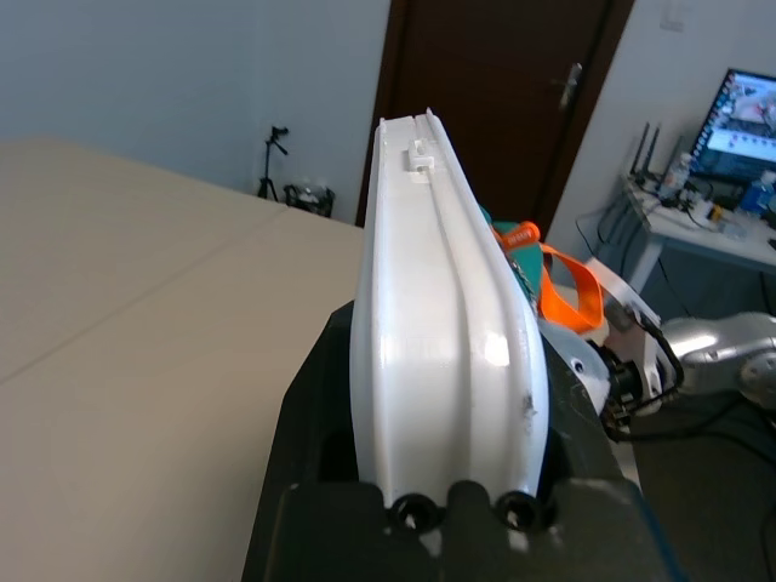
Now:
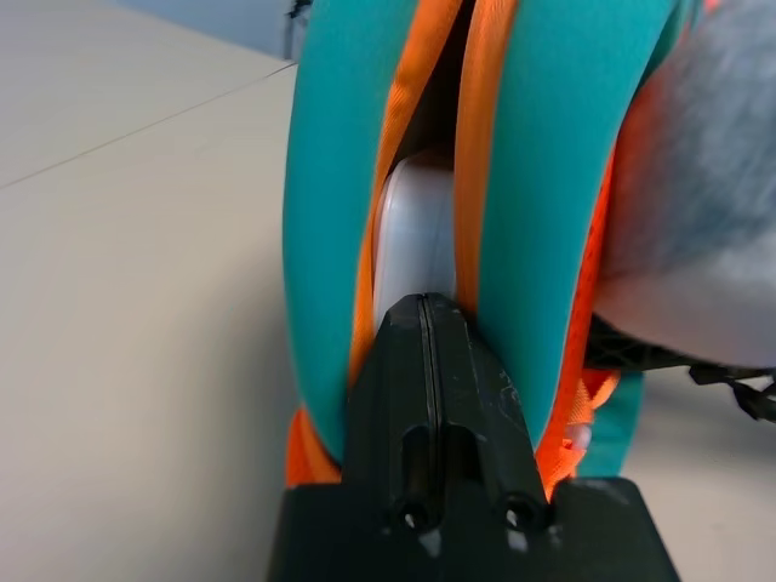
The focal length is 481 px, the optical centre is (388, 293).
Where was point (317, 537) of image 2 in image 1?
on the gripper
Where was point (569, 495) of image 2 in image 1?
on the gripper
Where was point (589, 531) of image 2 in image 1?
on the gripper
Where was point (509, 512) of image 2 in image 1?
on the gripper
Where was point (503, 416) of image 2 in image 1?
on the gripper
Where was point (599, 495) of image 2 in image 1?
on the gripper
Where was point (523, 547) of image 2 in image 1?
on the gripper
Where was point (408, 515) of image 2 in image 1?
on the gripper
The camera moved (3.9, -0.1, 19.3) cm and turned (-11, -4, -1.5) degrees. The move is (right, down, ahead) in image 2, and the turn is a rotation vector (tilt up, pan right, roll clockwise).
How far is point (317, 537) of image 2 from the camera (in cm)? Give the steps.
In image 1: it moves with the camera, so can't triangulate
Depth ≈ 5.8 cm
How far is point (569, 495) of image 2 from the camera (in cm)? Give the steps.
In image 1: it moves with the camera, so can't triangulate
Depth ≈ 6.2 cm
